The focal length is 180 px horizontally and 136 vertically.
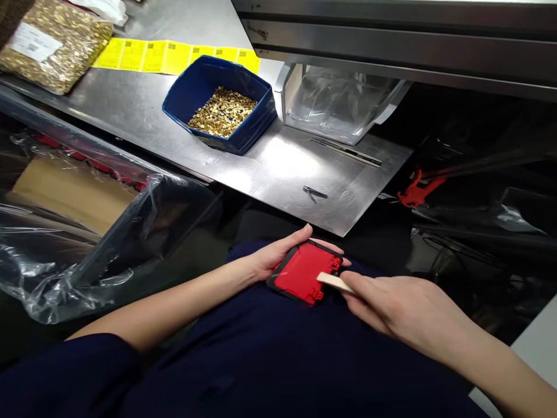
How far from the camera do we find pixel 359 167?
0.39 metres

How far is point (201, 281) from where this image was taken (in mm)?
273

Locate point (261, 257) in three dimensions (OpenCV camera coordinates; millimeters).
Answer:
(-26, 95, 276)

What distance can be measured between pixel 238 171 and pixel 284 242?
0.797ft

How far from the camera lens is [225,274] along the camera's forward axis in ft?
0.90

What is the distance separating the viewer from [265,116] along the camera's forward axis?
0.35 meters

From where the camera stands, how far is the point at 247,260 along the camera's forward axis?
0.28 metres

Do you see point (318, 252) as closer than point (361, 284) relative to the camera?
No

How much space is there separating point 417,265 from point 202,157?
3.936 feet

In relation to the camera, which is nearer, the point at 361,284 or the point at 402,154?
the point at 361,284

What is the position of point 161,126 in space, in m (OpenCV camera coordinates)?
(-0.257, -0.239, 0.419)

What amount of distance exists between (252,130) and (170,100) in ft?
0.50

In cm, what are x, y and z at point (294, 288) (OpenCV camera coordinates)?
(2.2, 14.1, 24.6)

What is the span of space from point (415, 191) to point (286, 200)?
12.83 inches

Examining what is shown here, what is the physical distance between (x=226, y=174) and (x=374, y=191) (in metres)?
0.32

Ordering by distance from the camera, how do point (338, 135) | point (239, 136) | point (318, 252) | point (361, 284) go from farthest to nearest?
point (338, 135)
point (239, 136)
point (318, 252)
point (361, 284)

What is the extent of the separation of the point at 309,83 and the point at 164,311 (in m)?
0.56

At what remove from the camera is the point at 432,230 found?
0.92 meters

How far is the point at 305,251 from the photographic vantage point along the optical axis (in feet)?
0.87

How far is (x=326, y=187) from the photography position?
1.269 feet

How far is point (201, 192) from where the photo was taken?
469mm

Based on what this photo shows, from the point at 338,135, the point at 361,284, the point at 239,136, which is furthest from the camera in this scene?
the point at 338,135
